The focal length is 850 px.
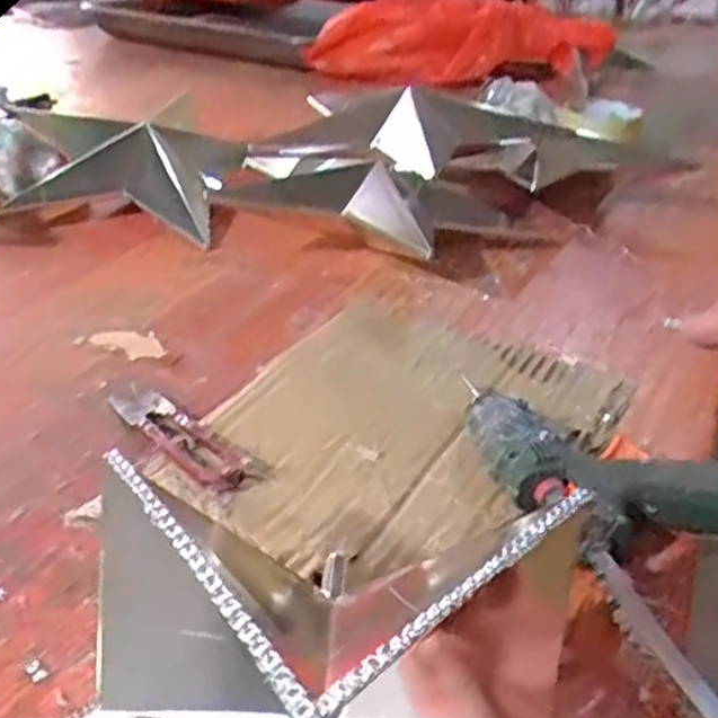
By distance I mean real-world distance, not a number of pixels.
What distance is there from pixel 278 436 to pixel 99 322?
0.581 feet

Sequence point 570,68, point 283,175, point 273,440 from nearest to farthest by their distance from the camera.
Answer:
point 273,440 < point 283,175 < point 570,68

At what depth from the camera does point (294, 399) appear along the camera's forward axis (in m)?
0.453

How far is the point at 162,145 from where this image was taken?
67.8cm

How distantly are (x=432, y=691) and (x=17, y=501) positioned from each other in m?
0.210

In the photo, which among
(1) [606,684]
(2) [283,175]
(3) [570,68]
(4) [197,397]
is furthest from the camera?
(3) [570,68]

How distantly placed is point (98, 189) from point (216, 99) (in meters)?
0.543

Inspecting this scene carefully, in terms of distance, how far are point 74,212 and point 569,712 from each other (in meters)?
0.536

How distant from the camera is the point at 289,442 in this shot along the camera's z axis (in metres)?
0.422

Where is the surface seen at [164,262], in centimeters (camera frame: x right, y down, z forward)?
(-14.3, -7.1, 62.1)

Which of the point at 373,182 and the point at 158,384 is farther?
the point at 373,182

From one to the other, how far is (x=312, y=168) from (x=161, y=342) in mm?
214

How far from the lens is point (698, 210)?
0.692m

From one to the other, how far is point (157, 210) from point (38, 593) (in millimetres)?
382

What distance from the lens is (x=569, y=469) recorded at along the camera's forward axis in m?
0.371

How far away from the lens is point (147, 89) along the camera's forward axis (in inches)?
47.79

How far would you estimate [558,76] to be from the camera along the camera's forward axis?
104.3 cm

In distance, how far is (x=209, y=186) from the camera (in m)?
0.680

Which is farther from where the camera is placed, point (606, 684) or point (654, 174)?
point (654, 174)

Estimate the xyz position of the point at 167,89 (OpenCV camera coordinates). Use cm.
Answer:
(-27.2, -38.2, 120.1)

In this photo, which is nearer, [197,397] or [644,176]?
[197,397]

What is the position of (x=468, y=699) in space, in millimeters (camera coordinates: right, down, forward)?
(40, 123, 307)

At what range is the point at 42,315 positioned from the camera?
548 mm
